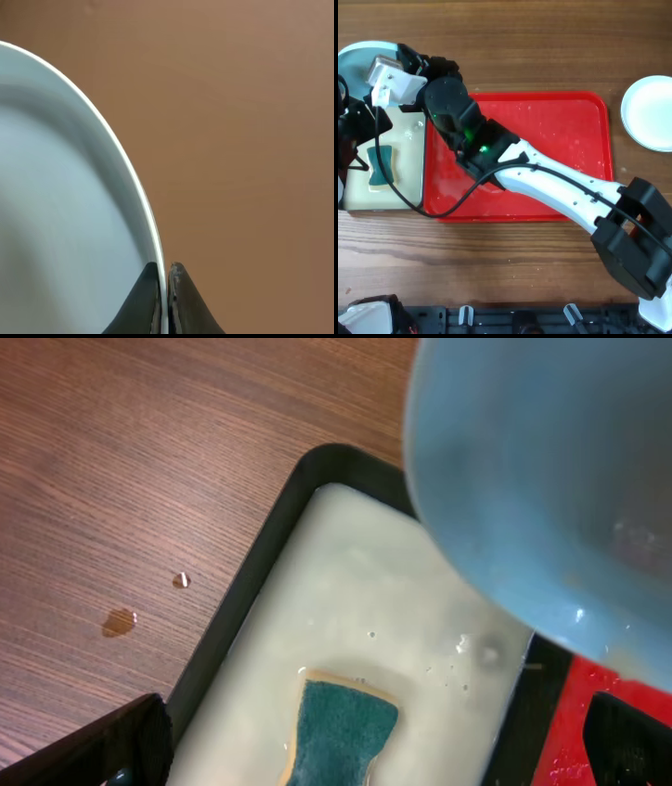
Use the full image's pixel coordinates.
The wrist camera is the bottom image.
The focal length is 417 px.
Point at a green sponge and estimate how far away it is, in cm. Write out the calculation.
Pixel: (339, 741)
Edges: (297, 738), (375, 756)
Size in the image = √((375 − 297)² + (756 − 738)²) = 80 px
True size ≈ 4.7 cm
Distance = focal length × true size ÷ size in the image = 417 × 4.7 ÷ 80 = 24.5 cm
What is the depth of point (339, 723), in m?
0.245
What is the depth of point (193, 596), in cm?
25.2
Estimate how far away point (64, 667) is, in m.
0.235
